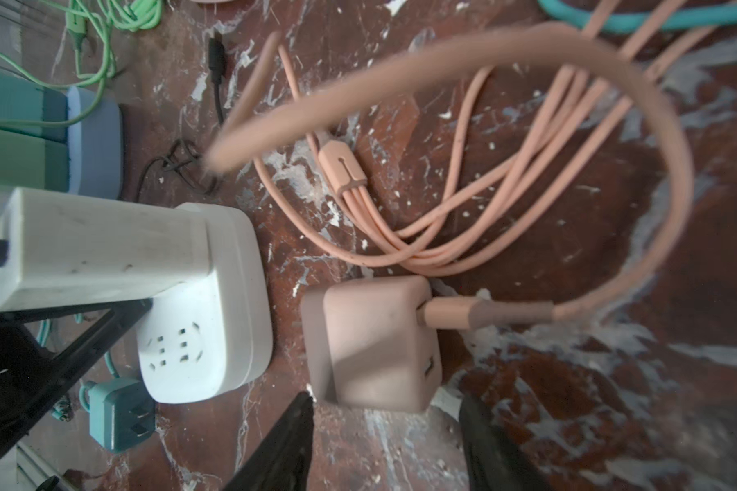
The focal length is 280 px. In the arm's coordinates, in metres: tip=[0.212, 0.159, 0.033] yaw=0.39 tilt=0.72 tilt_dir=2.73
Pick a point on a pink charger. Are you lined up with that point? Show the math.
Pink charger: at (370, 345)
Where the gripper would land if lowered straight down: (380, 405)
Offset right in the picture ≈ 0.000 m
Offset up in the picture ≈ 0.021 m
Picture right, in the arm's axes = (cos(yaw), sin(yaw)) = (cos(0.39), sin(0.39)) = (0.925, 0.380)
Picture up, in the arm's axes = (-sin(yaw), cos(yaw)) = (-0.380, 0.925)
Move = offset right · picture right + offset up · picture up = 0.000 · (0.925, 0.380) + 0.021 · (-0.380, 0.925) = (-0.008, 0.019) m
New position = tip + move = (0.212, 0.159) + (-0.008, 0.019) = (0.204, 0.178) m
Distance to move = √((-0.008)² + 0.019²) = 0.021 m
Lined up (within 0.02 m)? 0.021 ≥ 0.02, so no
